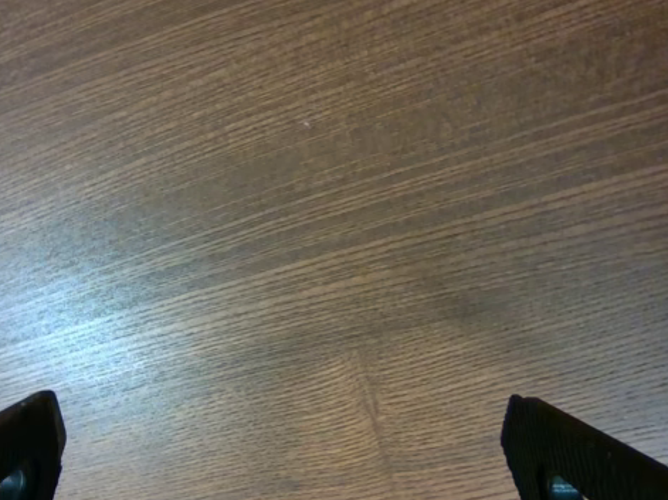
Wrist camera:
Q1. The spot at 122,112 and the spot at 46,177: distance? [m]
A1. 0.054 meters

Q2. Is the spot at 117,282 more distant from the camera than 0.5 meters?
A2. no

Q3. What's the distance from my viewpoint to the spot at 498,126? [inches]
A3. 7.9 inches

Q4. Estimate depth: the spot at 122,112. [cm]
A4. 22.0 centimeters

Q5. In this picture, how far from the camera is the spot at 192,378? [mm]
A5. 213 millimeters

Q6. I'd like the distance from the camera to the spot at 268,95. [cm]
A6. 21.1 centimeters

